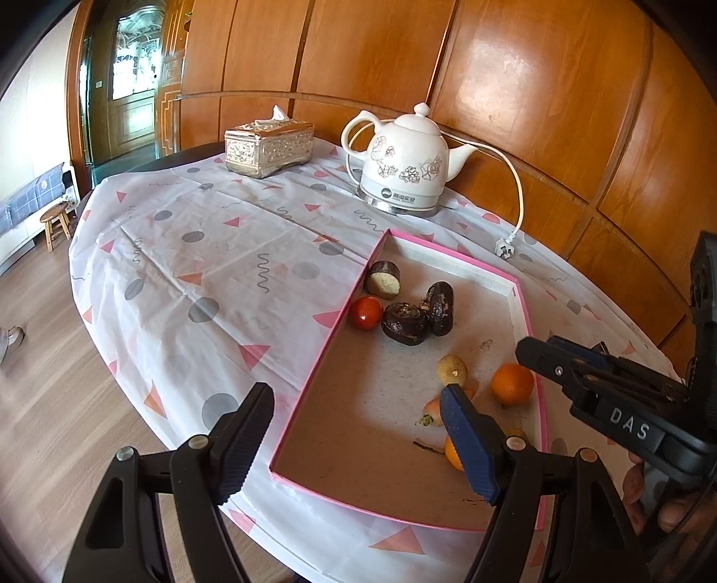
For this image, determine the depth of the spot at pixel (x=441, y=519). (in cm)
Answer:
About 14.0 cm.
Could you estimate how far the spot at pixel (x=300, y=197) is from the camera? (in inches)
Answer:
Estimated at 16.6 in.
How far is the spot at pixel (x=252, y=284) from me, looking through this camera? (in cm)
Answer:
The depth is 26.3 cm.
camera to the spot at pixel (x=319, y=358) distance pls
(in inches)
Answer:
Somewhere near 7.2 in.
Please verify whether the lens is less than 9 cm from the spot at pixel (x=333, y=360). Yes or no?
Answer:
no
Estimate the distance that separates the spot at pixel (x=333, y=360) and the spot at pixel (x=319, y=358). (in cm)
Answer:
My estimate is 3.3 cm.
